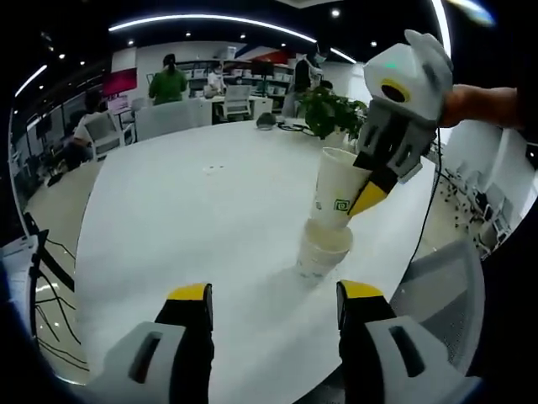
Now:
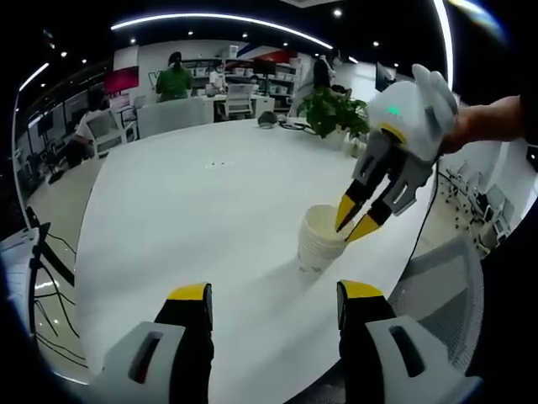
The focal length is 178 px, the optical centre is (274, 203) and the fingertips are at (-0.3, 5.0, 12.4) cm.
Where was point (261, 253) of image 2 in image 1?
[260, 258]
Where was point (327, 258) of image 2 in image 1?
[327, 264]
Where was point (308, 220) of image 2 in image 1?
[307, 227]
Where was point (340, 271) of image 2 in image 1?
[341, 275]
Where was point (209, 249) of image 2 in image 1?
[209, 253]
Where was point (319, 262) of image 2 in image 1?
[320, 268]
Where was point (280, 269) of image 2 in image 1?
[280, 274]
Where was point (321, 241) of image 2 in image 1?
[322, 248]
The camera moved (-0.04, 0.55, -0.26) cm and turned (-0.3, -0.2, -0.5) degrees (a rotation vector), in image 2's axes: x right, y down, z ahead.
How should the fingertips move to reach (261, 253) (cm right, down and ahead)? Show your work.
Same point in image 1: (260, 258)
Lens distortion: small
Corrected for the turn = (260, 258) rotated by (0.3, 0.2, 0.5) degrees = (260, 257)
Shift in y = 257 − 253 = 4 px, too small to triangulate
Depth by eye ≈ 32.8 cm
Right of the camera ≈ -2.5 cm
Down from the camera ≈ 9.6 cm
From the fingertips = (right, down, depth) − fingertips = (-2.5, 9.6, 32.8) − (-0.3, 5.0, 12.4) = (-2.2, 4.6, 20.4) cm
Is that point where the fingertips would close? no
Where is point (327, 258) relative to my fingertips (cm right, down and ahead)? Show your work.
Same point in image 1: (327, 264)
Lens distortion: small
Corrected for the turn = (327, 264) rotated by (0.3, 0.2, 0.5) degrees = (327, 263)
Shift in y = 263 − 258 = 5 px, too small to triangulate
Depth by eye ≈ 25.0 cm
Right of the camera ≈ 8.0 cm
Down from the camera ≈ 8.4 cm
From the fingertips = (right, down, depth) − fingertips = (8.0, 8.4, 25.0) − (-0.3, 5.0, 12.4) = (8.3, 3.4, 12.6) cm
Is that point where the fingertips would close? no
